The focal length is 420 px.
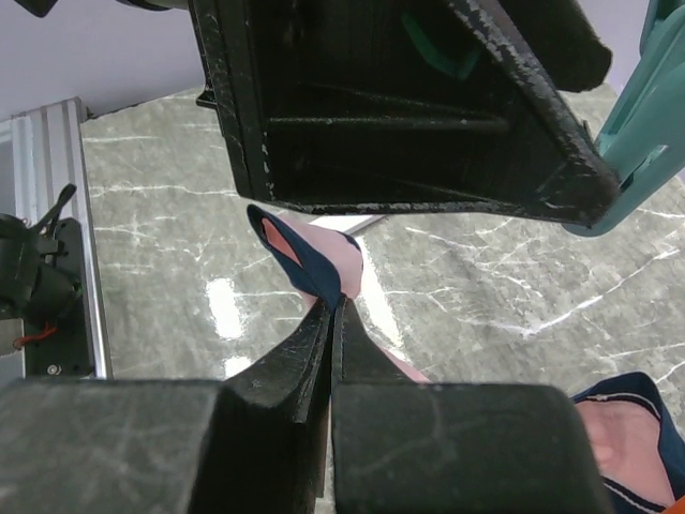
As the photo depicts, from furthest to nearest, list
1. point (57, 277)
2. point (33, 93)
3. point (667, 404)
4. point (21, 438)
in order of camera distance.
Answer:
point (33, 93) > point (57, 277) > point (667, 404) > point (21, 438)

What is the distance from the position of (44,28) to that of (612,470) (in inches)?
30.80

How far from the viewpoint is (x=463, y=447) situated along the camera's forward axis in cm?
3.0

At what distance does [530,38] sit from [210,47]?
0.107m

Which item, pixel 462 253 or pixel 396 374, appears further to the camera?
pixel 462 253

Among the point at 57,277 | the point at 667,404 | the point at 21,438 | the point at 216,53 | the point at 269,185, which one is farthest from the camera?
the point at 57,277

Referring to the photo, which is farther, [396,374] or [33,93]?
[33,93]

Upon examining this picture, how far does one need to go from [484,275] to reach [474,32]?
1.405 feet

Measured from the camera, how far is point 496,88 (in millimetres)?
81

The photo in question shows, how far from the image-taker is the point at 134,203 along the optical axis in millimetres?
539

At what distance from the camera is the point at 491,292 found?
1.531ft

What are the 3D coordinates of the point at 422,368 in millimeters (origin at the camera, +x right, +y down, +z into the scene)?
(85, 118, 442)

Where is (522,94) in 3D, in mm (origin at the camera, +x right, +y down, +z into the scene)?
(35, -31, 80)

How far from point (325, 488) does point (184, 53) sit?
64.6 centimetres

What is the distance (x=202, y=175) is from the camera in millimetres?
548

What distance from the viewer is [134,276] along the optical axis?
1.650 feet

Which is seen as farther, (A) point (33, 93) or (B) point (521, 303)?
(A) point (33, 93)

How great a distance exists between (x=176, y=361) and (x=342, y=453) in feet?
1.576

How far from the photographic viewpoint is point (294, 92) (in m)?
0.092

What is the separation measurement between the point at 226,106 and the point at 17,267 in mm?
409

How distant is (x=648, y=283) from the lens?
458mm

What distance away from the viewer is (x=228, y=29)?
7.3 centimetres

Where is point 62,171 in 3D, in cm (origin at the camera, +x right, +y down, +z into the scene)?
(-37.2, -11.4, 56.1)
